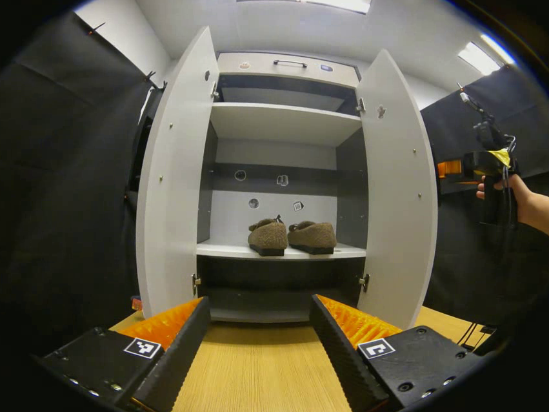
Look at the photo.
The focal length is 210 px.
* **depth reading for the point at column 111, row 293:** 58 centimetres
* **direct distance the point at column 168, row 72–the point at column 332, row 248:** 214 centimetres
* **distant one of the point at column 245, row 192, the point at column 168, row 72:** the point at column 168, row 72
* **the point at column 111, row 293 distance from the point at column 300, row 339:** 76 centimetres
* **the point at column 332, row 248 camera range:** 45 centimetres
